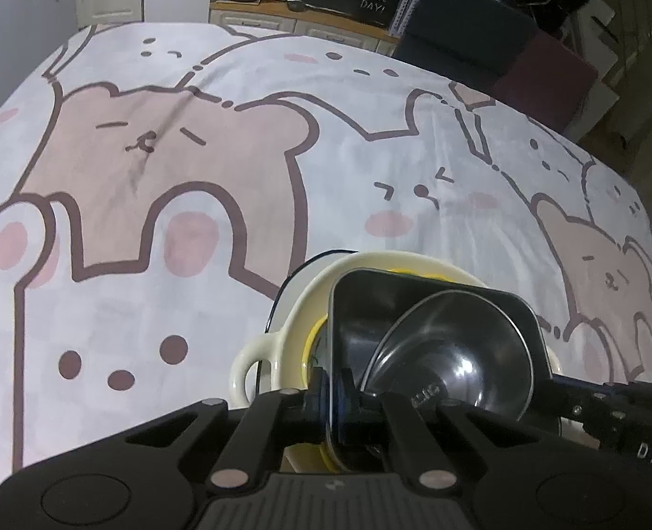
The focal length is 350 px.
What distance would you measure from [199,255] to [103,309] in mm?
88

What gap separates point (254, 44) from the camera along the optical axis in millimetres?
444

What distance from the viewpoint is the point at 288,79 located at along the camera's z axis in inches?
16.15

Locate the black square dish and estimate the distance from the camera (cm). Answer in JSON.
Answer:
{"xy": [373, 308], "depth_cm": 18.3}

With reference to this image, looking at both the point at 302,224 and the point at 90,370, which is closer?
the point at 90,370

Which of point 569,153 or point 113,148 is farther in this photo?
point 569,153

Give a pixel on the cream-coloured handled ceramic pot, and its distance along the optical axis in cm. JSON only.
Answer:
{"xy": [297, 327], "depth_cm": 19.1}

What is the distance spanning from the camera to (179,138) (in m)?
0.322

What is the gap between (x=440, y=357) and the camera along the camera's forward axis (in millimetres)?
184

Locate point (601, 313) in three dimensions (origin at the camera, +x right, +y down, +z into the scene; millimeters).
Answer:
(361, 55, 357)

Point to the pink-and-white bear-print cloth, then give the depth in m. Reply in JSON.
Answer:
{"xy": [155, 176], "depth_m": 0.293}

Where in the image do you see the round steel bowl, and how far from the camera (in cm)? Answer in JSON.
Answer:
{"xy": [457, 351], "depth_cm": 18.6}

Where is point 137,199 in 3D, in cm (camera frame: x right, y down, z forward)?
(-16.5, -6.0, 27.7)

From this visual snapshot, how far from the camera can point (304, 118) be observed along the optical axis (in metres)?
0.375

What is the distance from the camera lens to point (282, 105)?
14.94 inches

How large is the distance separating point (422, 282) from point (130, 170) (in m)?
0.278

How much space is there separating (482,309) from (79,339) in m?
0.274

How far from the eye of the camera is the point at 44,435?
16.9 centimetres

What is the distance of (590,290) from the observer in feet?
1.217

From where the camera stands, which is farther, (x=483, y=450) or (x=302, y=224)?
(x=302, y=224)

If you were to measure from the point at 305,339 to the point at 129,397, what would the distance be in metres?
0.135
